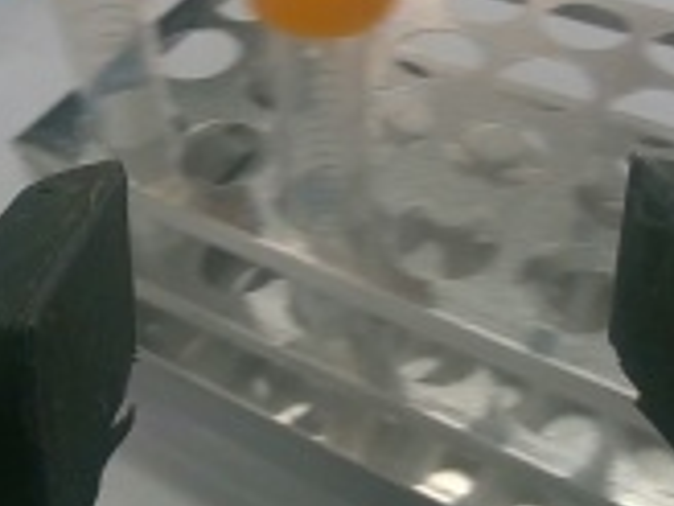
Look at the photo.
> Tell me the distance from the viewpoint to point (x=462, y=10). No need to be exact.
Maybe 21 cm.
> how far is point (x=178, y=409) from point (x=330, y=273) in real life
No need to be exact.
9 cm
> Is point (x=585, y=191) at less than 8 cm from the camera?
No.
